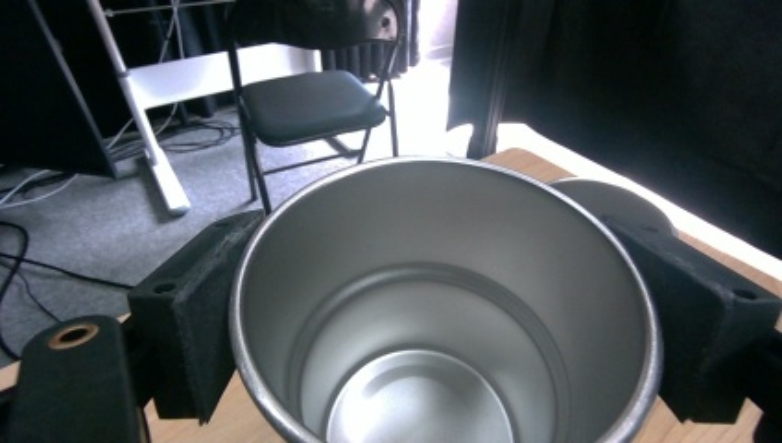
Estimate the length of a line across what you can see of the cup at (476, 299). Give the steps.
Real size ≈ 7.1 cm
Edges: (231, 299), (650, 299)
Size in the image = 650 - 231 = 419 px
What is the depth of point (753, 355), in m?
0.066
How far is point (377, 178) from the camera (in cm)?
9.2
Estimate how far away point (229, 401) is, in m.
0.316
